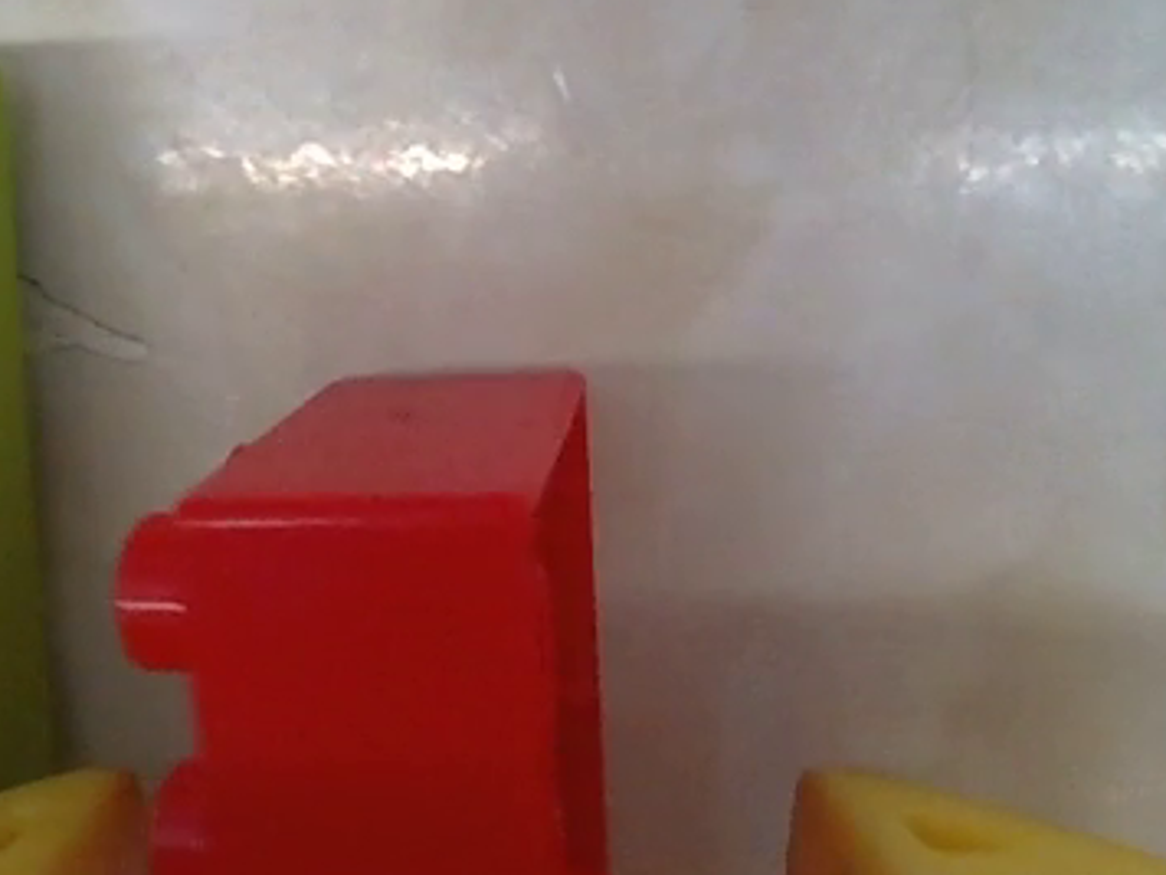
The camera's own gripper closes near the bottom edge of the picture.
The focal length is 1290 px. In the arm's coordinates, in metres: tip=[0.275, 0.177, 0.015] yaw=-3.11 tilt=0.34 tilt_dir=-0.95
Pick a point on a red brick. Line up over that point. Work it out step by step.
Red brick: at (381, 729)
Spot straight below the gripper: (471, 835)
Error right in the picture: about 0.000 m
Error up in the picture: about 0.019 m
Picture right, in the arm's axes = (cos(yaw), sin(yaw)) = (cos(-3.11), sin(-3.11)) = (-1.000, -0.032)
Picture up, in the arm's axes = (-sin(yaw), cos(yaw)) = (0.032, -1.000)
Move = error right * picture right + error up * picture up = 0.000 * (-1.000, -0.032) + 0.019 * (0.032, -1.000) = (0.001, -0.019) m
New position = tip + move = (0.275, 0.177) + (0.001, -0.019) = (0.276, 0.158) m
Length of the move = sqrt(0.001^2 + (-0.019)^2) = 0.019 m
Already lined up (within 0.02 m)? 0.019 < 0.02, so yes
